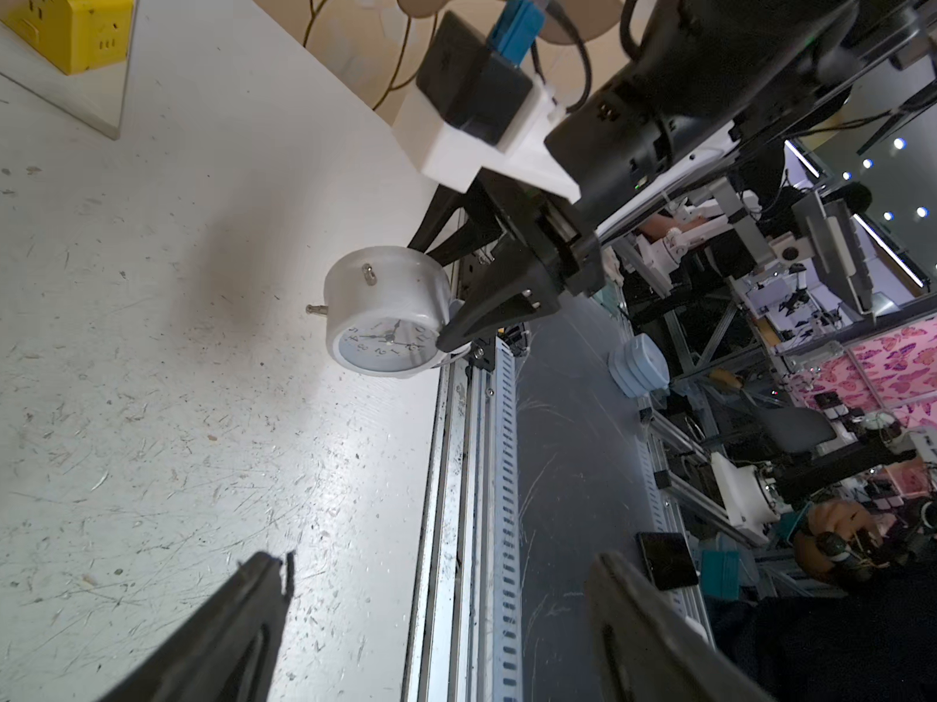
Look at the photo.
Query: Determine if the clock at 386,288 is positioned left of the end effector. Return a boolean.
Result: True
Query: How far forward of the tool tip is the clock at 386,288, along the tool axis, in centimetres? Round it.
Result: 16cm.
